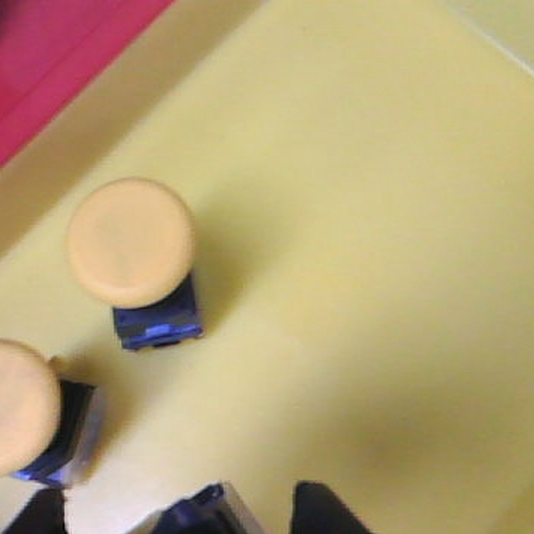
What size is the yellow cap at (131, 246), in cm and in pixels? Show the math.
Physical size ≈ 3.8 cm
Edges: (131, 179), (131, 306)
Size in the image = 306 − 179 = 127 px
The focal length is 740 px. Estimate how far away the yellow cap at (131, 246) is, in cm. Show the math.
Depth = focal length × physical size ÷ size in the image = 740 × 3.8 ÷ 127 = 22.1 cm
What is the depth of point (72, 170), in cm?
29.3
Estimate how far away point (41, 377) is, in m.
0.205
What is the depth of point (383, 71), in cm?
29.5
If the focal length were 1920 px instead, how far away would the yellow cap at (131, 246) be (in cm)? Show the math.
Depth = focal length × physical size ÷ size in the image = 1920 × 3.8 ÷ 127 = 57.4 cm
